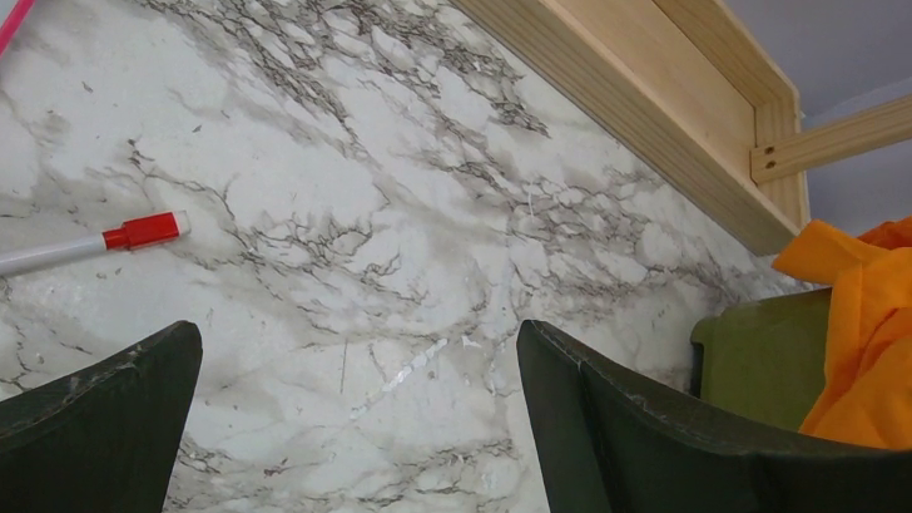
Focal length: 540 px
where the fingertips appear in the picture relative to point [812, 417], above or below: above
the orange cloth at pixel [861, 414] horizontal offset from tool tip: 339 mm to the right
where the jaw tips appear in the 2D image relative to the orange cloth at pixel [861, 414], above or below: above
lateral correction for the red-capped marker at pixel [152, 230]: left
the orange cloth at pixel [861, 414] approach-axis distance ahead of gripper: 77 mm
